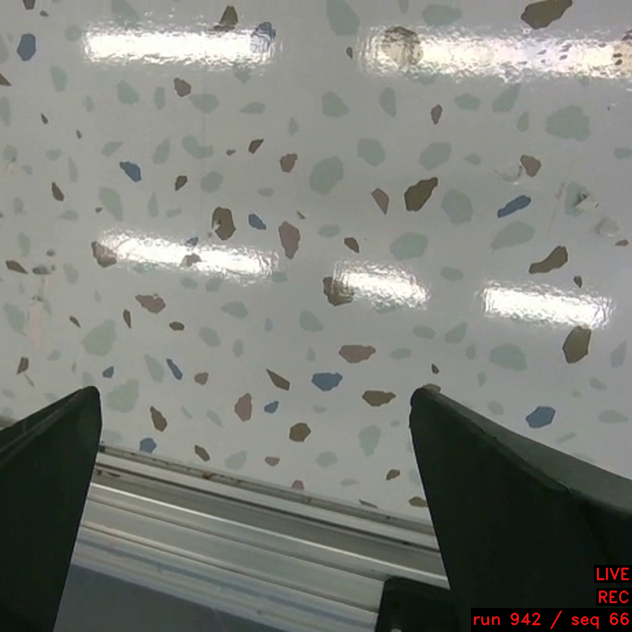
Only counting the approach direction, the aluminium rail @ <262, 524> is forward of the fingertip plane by 5.9cm.
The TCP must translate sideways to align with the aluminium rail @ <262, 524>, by 0.4cm right.
